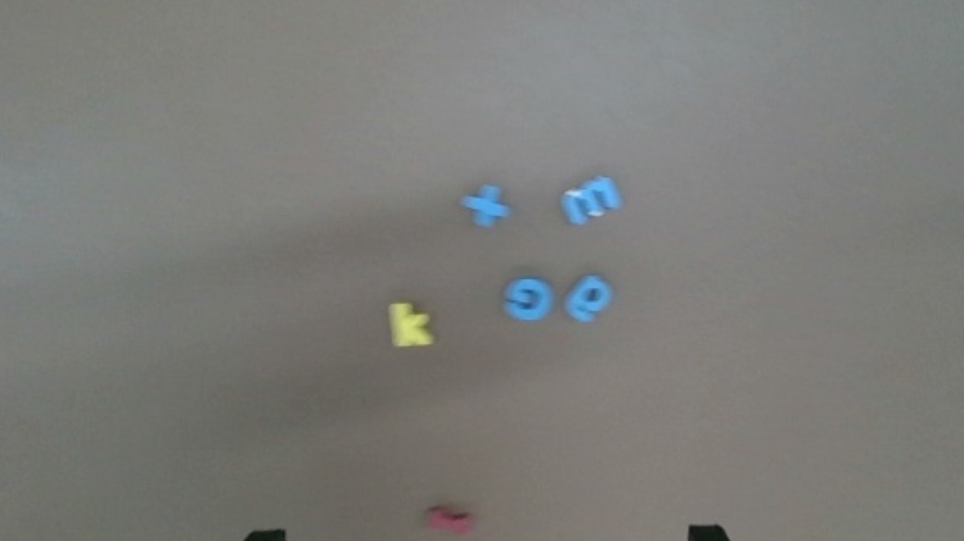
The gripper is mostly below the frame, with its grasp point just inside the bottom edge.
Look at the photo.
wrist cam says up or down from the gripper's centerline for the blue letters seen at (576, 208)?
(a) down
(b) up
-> (b) up
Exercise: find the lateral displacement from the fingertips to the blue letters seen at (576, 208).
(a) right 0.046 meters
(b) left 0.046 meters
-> (a) right 0.046 meters
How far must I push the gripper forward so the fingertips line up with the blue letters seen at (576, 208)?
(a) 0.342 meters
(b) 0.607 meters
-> (a) 0.342 meters
